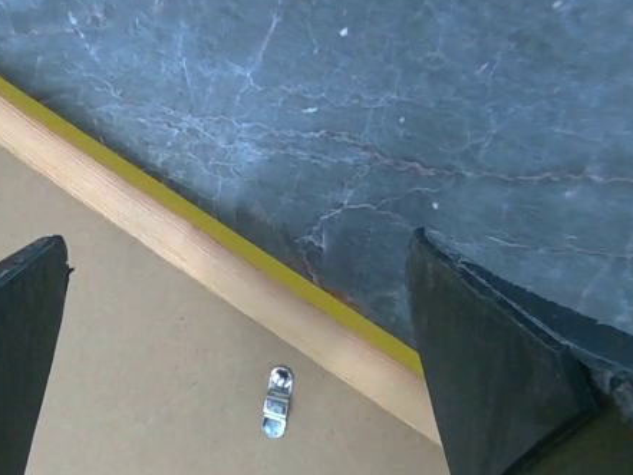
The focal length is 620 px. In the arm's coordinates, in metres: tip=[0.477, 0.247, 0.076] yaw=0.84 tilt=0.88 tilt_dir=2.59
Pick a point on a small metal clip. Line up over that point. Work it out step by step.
Small metal clip: pixel (276, 412)
Spot straight below the gripper: (276, 222)
Error right in the image ≈ 0.002 m
Error up in the image ≈ -0.063 m
Image right, in the arm's axes = (cos(yaw), sin(yaw)) = (cos(0.84), sin(0.84)) = (0.667, 0.745)
Image up, in the arm's axes = (-sin(yaw), cos(yaw)) = (-0.745, 0.667)
Move = error right * image right + error up * image up = 0.002 * (0.667, 0.745) + (-0.063) * (-0.745, 0.667) = (0.048, -0.041) m
Target = tip + move = (0.477, 0.247) + (0.048, -0.041) = (0.525, 0.206) m
Distance to move = sqrt(0.048^2 + (-0.041)^2) = 0.063 m
Lined up to begin with (within 0.02 m)? 0.063 >= 0.02, so no
